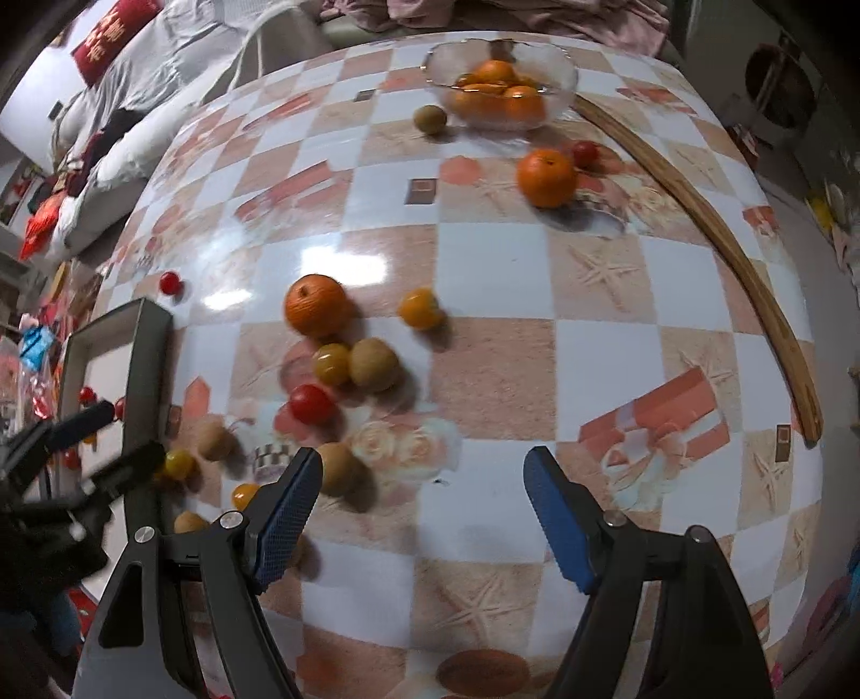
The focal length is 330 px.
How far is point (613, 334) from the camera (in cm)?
15.7
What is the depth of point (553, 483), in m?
0.088
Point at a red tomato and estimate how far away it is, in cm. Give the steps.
Position in the image: (312, 406)
Endpoints: (296, 387), (322, 422)
Apparent span = sqrt((322 - 296)**2 + (422 - 387)**2) = 44 px
True span ~ 2.3 cm
Depth = focal length * true span / apparent span = 330 * 2.3 / 44 = 17.2 cm
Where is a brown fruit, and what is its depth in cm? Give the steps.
Position in the image: (374, 365)
Endpoints: (375, 337), (375, 392)
Apparent span = 392 - 337 = 55 px
True span ~ 2.6 cm
Depth = focal length * true span / apparent span = 330 * 2.6 / 55 = 15.6 cm
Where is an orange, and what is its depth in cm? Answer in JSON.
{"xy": [544, 173], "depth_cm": 15.6}
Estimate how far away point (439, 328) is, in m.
0.175
